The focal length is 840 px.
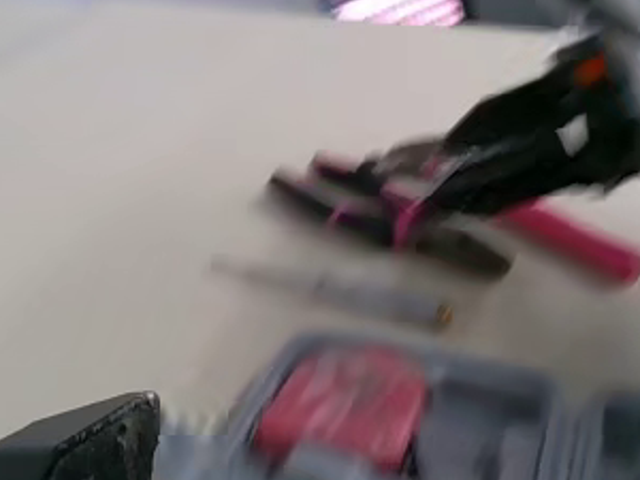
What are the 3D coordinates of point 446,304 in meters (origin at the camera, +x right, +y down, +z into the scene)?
(0.062, 0.032, 0.401)

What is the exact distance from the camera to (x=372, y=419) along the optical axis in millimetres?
315

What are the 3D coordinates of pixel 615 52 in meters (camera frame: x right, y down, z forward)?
(0.121, -0.076, 0.346)

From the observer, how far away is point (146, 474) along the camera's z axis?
9.7cm

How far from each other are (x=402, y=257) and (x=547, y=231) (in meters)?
0.08

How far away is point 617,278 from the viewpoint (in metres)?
0.41

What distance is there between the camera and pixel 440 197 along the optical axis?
16.31 inches

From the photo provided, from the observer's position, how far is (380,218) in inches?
17.86

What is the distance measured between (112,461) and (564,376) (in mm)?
298

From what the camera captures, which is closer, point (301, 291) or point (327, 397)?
point (327, 397)

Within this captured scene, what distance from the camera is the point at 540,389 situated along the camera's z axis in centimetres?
32.3

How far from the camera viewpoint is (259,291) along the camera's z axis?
0.42m

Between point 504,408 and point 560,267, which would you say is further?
point 560,267

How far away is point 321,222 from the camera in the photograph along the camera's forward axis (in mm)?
477

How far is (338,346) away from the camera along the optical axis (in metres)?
0.35

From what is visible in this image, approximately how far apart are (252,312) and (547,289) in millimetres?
145

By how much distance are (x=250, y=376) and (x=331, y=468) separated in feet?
0.27

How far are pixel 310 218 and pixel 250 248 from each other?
4.2 cm

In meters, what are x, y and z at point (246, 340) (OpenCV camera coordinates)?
(-0.034, 0.047, 0.391)

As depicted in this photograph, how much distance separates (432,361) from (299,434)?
67 mm
